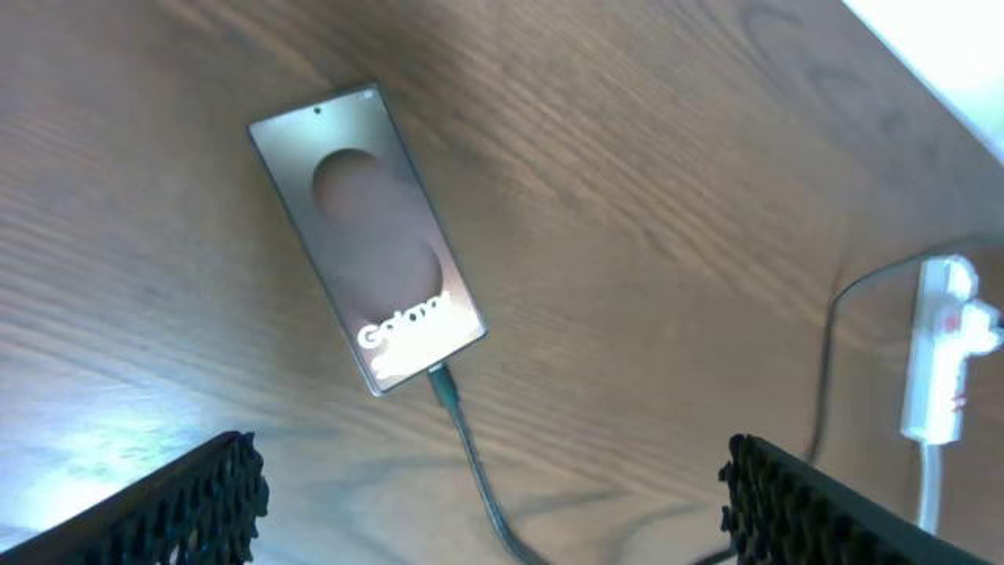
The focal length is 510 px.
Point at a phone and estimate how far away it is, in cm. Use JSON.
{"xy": [333, 151], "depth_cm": 27.8}
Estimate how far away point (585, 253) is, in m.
0.37
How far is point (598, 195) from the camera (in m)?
0.37
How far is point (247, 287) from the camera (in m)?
0.26
